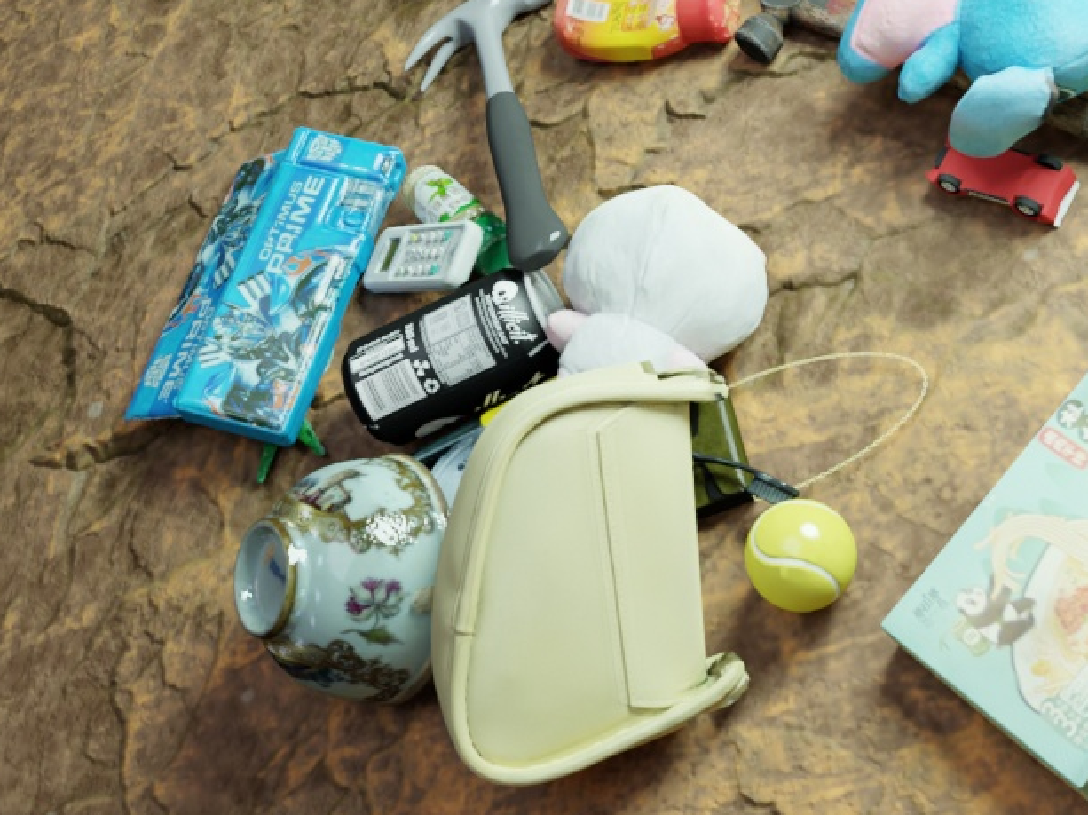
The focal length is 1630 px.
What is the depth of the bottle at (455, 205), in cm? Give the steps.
Edge pixels: (411, 171), (506, 267)
Physical size ≈ 9.8 cm
Size in pixels = √((506 − 411)² + (267 − 171)²) = 135 px
Distance from the camera = focal length × physical size ÷ size in pixels = 1630 × 9.8 ÷ 135 = 118.3 cm
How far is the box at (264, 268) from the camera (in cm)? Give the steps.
Edge pixels: (327, 131), (212, 429)
Physical size ≈ 23.8 cm
Size in pixels = √((327 − 212)² + (429 − 131)²) = 319 px
Distance from the camera = focal length × physical size ÷ size in pixels = 1630 × 23.8 ÷ 319 = 121.6 cm
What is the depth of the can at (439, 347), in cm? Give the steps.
Edge pixels: (352, 410), (565, 303)
Physical size ≈ 16.2 cm
Size in pixels = √((565 − 352)² + (410 − 303)²) = 238 px
Distance from the camera = focal length × physical size ÷ size in pixels = 1630 × 16.2 ÷ 238 = 110.9 cm
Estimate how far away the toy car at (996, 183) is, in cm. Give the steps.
Edge pixels: (942, 155), (1073, 198)
Physical size ≈ 8.7 cm
Size in pixels = √((1073 − 942)² + (198 − 155)²) = 138 px
Distance from the camera = focal length × physical size ÷ size in pixels = 1630 × 8.7 ÷ 138 = 102.8 cm
